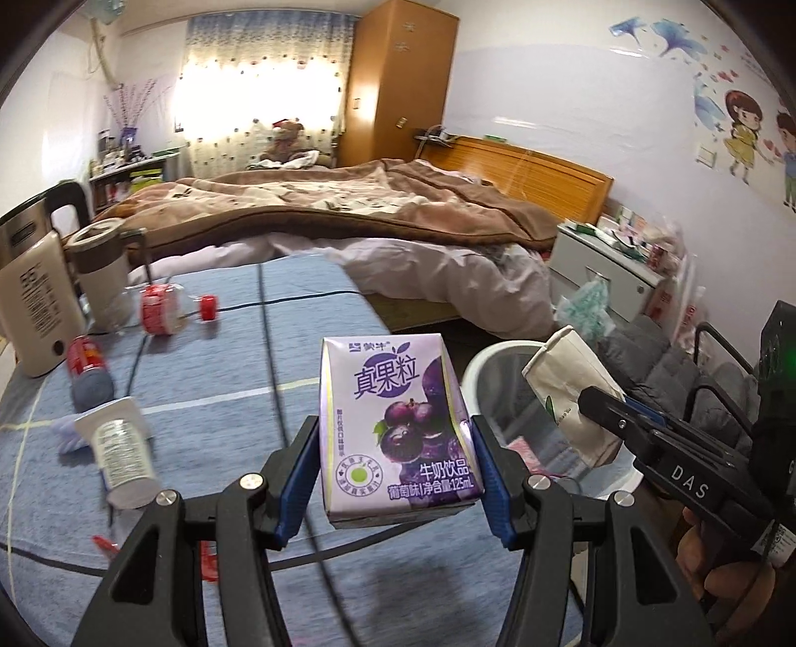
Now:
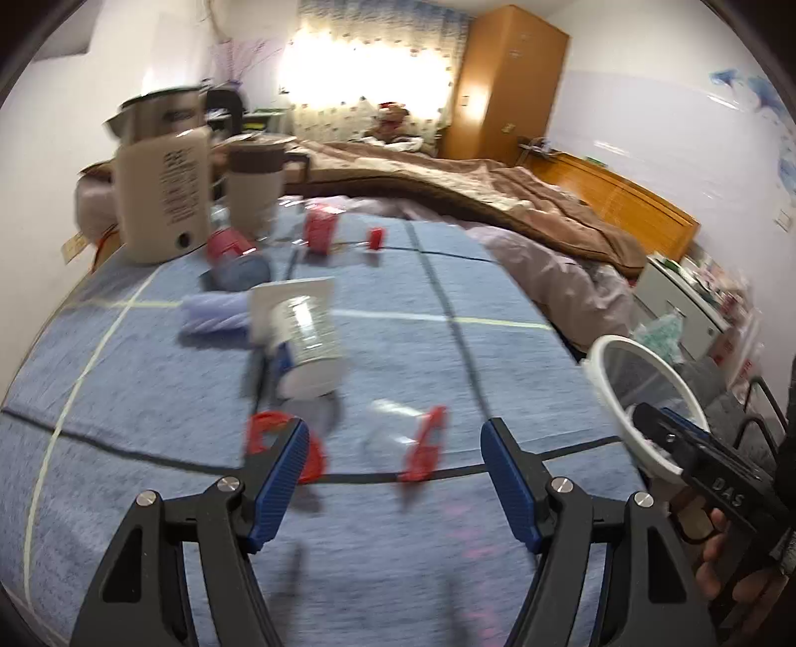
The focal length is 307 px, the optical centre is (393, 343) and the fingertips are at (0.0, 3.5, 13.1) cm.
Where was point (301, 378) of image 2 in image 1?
[120, 497]
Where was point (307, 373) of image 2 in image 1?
[121, 494]
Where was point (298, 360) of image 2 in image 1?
[109, 486]
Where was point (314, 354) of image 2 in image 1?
[117, 479]
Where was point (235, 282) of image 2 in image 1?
[85, 397]
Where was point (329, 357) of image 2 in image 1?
[127, 481]
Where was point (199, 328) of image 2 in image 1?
[67, 448]
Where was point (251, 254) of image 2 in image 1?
[89, 369]
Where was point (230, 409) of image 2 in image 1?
[96, 521]
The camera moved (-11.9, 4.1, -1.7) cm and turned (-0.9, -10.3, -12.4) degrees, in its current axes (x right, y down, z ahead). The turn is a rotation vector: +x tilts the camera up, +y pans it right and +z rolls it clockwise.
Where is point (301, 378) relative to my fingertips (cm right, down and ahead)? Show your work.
In image 1: (120, 497)
Lens distortion: too large to triangulate
Depth ≈ 17.2 cm
Right of the camera ≈ -5.3 cm
Down from the camera ≈ 2.1 cm
Offset = (right, down, depth) - fingertips = (-5.3, 2.1, 17.2) - (0.0, 3.5, 13.1) = (-5.3, -1.4, 4.1) cm
Between the fingers? no
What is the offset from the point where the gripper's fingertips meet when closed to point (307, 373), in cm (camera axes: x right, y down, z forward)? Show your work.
In image 1: (121, 494)
Lens distortion: too large to triangulate
Depth ≈ 17.0 cm
Right of the camera = (x - centre x) * depth / focal length = (307 - 393) * 17.0 / 307 = -4.8 cm
Down from the camera = (y - centre y) * depth / focal length = (373 - 343) * 17.0 / 307 = 1.7 cm
Offset = (right, down, depth) - fingertips = (-4.8, 1.7, 17.0) - (0.0, 3.5, 13.1) = (-4.8, -1.8, 3.9) cm
Between the fingers? no
